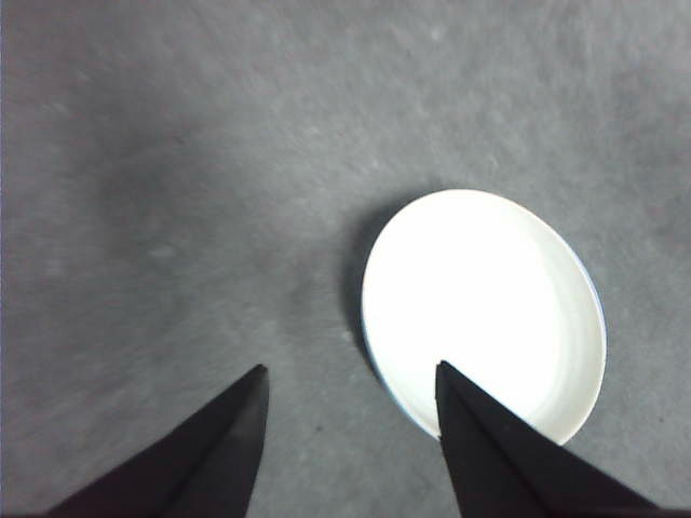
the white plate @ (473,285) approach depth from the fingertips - 26.4cm.
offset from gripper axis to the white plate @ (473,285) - Right 9.7cm, down 9.0cm.
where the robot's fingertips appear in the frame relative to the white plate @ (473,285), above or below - Below.
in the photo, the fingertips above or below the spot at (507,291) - Below.
